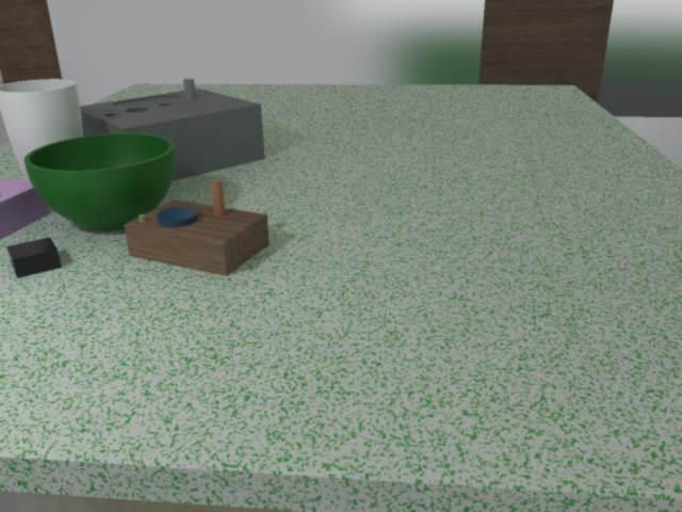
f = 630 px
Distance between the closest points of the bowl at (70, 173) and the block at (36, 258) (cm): 3.1
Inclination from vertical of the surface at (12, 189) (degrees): 89
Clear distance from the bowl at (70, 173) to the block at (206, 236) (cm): 1.4
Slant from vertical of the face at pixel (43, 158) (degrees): 4
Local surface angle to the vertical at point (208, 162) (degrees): 0
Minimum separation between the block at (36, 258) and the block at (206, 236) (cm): 5.9
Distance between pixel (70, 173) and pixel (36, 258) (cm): 8.3
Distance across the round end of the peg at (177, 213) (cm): 3.6
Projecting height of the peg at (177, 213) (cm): 0.7
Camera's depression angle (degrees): 25
